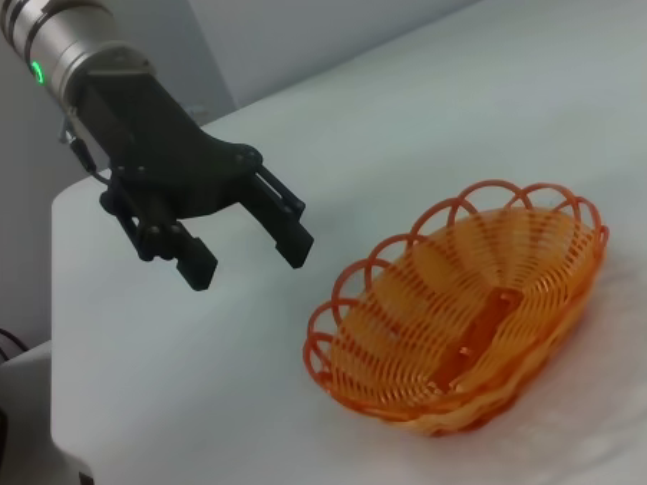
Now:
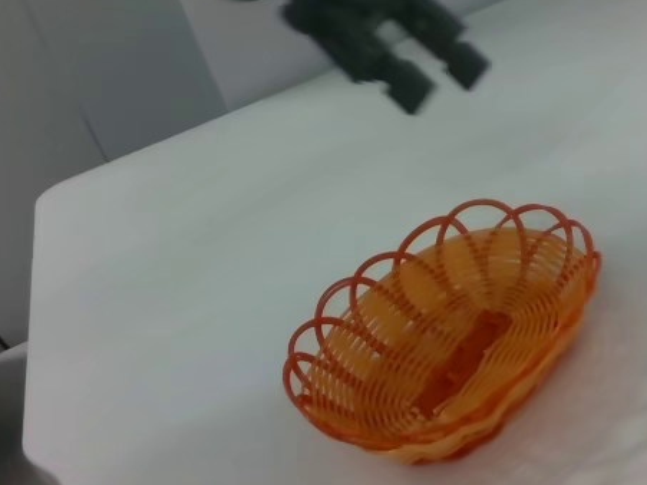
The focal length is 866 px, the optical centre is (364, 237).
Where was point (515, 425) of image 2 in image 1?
[529, 395]
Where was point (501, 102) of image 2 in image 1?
[506, 89]
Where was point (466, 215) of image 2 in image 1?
[476, 197]
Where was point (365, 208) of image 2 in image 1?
[376, 196]
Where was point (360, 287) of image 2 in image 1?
[375, 269]
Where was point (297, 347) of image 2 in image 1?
[316, 328]
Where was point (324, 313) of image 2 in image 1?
[341, 295]
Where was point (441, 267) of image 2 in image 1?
[452, 248]
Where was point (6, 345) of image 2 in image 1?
[25, 347]
